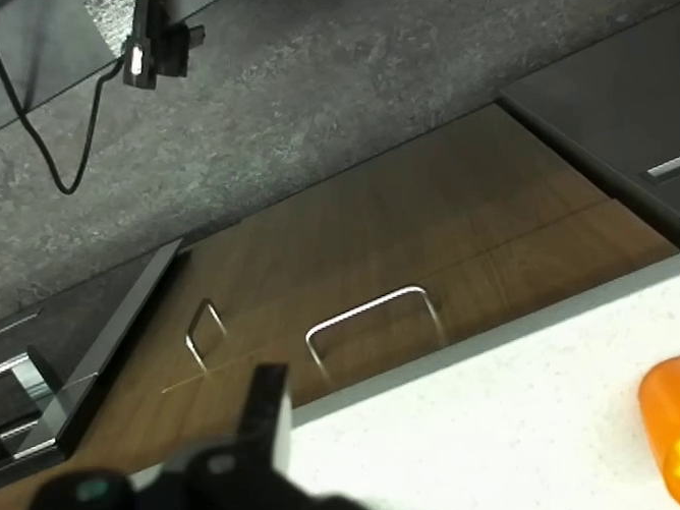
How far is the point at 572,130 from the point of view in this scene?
2.650ft

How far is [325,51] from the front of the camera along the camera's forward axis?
50.49 inches

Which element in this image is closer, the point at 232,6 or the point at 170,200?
the point at 232,6

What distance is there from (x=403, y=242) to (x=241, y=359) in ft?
0.695

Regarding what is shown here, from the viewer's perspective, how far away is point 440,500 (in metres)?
0.518

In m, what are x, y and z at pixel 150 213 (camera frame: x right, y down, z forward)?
(-0.354, -0.077, 1.400)

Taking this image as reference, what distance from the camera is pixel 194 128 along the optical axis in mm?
1341

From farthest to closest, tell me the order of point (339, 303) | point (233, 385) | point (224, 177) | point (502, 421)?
point (224, 177) > point (339, 303) > point (233, 385) > point (502, 421)

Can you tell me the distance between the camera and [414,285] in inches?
26.05

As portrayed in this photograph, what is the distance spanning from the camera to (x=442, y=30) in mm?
1259

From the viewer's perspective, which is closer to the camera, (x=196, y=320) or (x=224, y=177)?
(x=196, y=320)

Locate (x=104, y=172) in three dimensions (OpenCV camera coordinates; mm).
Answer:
(-431, -150, 1377)

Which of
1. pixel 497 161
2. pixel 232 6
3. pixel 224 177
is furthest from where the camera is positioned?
pixel 224 177

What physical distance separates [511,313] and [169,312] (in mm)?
571

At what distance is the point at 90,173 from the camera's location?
1.378 meters

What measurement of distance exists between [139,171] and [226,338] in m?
0.693

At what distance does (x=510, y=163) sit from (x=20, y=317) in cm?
91.5

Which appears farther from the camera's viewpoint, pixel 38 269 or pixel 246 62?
pixel 38 269

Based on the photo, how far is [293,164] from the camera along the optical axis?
135.3 centimetres

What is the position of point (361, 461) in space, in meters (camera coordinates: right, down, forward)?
(0.015, 0.143, 0.509)

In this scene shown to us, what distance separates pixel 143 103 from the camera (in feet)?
4.364

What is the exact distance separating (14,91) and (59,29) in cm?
5.7

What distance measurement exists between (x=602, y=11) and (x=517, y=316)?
34.98 inches
